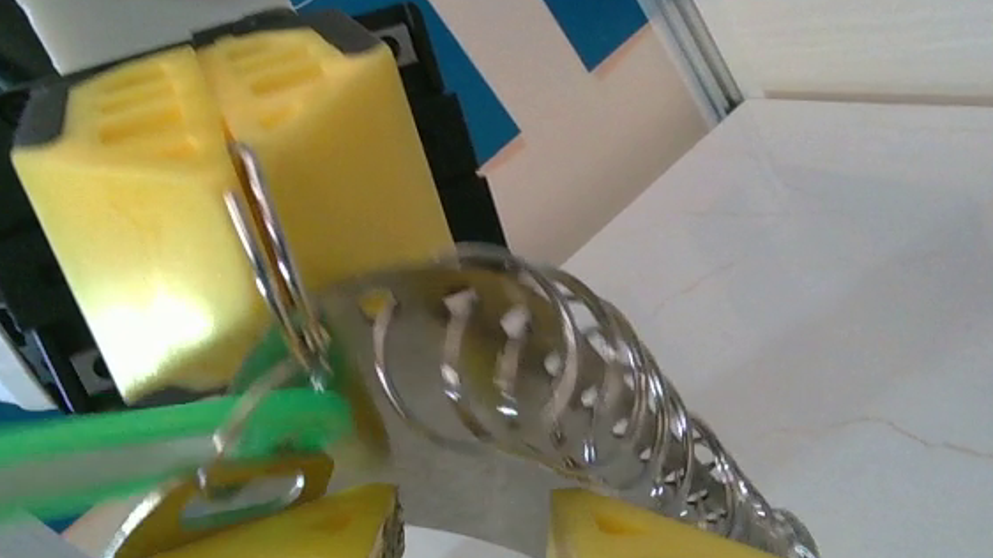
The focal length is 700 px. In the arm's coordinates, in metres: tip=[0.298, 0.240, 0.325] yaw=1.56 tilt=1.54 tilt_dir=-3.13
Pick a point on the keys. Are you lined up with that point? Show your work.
Keys: at (71, 468)
Spot straight below the gripper: (474, 518)
Offset right in the image: about -0.016 m
Offset up in the image: about -0.019 m, ignoring height (the point only appears above the landing spot because of the viewpoint)
Image right, in the arm's axes = (cos(yaw), sin(yaw)) = (cos(1.56), sin(1.56)) = (0.011, 1.000)
Image up, in the arm's axes = (-sin(yaw), cos(yaw)) = (-1.000, 0.011)
Move = offset right * image right + offset up * image up = -0.016 * (0.011, 1.000) + (-0.019) * (-1.000, 0.011) = (0.019, -0.016) m
New position = tip + move = (0.298, 0.240) + (0.019, -0.016) = (0.317, 0.224) m
Length of the move = sqrt(0.019^2 + (-0.016)^2) = 0.025 m
Lined up (within 0.02 m)? 0.025 >= 0.02, so no
